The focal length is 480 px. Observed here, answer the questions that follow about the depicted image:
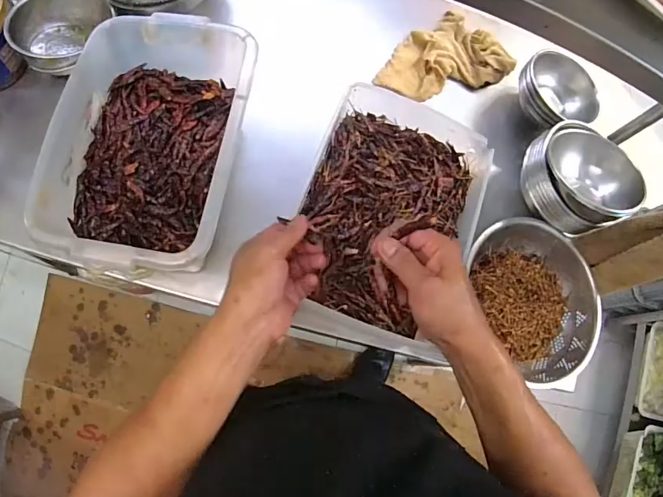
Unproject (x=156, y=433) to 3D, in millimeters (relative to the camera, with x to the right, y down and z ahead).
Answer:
(-152, 159, 369)

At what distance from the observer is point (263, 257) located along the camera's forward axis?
1.500 ft

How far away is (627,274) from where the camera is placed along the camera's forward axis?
0.629m

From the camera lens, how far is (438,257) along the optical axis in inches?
17.48

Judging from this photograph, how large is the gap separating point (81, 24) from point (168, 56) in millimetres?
240

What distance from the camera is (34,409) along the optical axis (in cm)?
138.5

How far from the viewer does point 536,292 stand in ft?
2.339

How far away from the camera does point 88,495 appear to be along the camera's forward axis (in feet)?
1.093

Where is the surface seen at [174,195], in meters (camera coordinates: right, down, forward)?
(-0.208, -0.072, 0.606)

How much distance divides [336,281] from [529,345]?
0.322 meters

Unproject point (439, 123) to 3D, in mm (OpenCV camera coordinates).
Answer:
(176, -205, 744)

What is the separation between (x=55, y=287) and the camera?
1.504 metres

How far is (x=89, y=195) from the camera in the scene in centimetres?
58.6

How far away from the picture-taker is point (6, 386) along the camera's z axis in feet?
4.551
